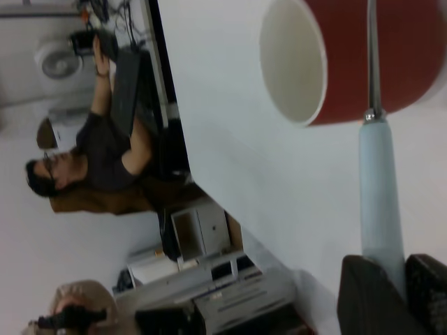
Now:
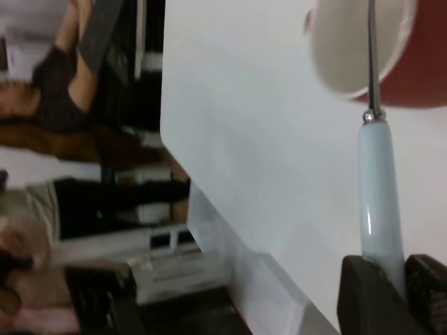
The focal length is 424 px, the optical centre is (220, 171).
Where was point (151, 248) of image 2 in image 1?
[214, 279]
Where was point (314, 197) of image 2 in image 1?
[325, 205]
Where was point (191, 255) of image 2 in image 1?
[253, 279]
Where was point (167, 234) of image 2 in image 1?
[227, 263]
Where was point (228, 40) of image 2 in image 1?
[225, 81]
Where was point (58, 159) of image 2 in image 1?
[114, 214]
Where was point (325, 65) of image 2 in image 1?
[282, 101]
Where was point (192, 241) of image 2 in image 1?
[252, 265]
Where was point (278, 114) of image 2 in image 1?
[279, 138]
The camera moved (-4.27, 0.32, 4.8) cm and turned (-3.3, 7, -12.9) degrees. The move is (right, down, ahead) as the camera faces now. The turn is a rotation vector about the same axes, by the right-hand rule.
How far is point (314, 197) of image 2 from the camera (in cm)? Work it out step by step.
Same point in image 1: (325, 205)
Lens distortion: small
Without the rotation = (325, 205) rotated by (3.3, -7, 12.9) degrees = (264, 196)
Parallax in x = 264 − 314 = -50 px
Pixels from centre = 264 − 220 = 44 px
Depth = (focal length × move right − pixels from centre × move ahead) / parallax = (424 × (-4.27) − 44 × 4.8) / (-50) = (-1810.48 − 211.2) / (-50) = -2021.68 / (-50) = 40.4 cm
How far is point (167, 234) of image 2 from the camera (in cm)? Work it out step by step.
Same point in image 1: (227, 263)
Lens distortion: small
Without the rotation = (227, 263) rotated by (3.3, -7, 12.9) degrees = (158, 232)
Parallax in x = 158 − 167 = -9 px, too small to triangulate
Estimated depth ≈ 159.3 cm
